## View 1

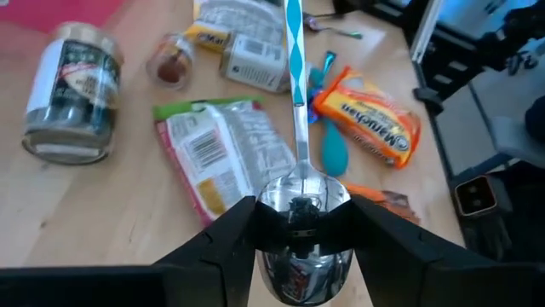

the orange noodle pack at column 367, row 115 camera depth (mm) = 339
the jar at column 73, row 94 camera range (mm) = 199
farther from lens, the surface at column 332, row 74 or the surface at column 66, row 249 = surface at column 332, row 74
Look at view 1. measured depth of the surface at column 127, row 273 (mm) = 35
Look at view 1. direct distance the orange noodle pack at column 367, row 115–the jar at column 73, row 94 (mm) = 296
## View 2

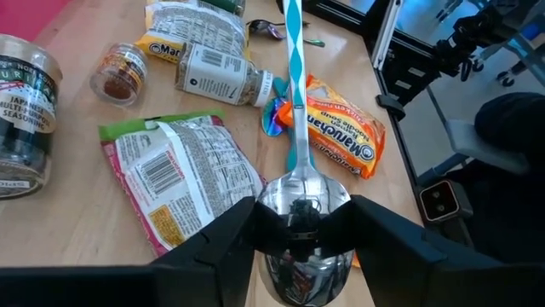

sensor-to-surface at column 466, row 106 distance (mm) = 2753
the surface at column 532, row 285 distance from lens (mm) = 37
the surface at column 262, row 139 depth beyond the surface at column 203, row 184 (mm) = 107
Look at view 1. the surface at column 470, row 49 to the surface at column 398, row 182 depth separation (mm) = 269
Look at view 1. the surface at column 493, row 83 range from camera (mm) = 2674
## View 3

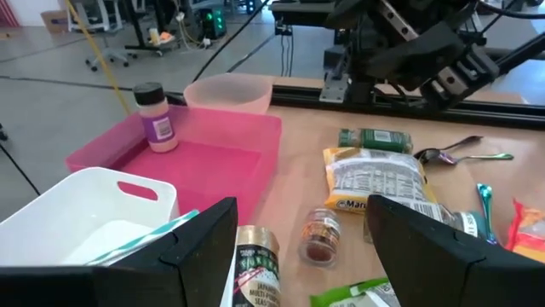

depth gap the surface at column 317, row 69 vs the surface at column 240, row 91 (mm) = 2525
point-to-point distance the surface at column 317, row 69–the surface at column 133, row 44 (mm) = 2805
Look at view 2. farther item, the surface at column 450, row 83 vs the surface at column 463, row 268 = surface at column 450, row 83
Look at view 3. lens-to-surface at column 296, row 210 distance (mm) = 364
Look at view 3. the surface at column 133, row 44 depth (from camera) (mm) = 4033
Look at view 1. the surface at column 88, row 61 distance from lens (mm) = 220
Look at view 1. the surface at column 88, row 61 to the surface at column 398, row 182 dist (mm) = 349
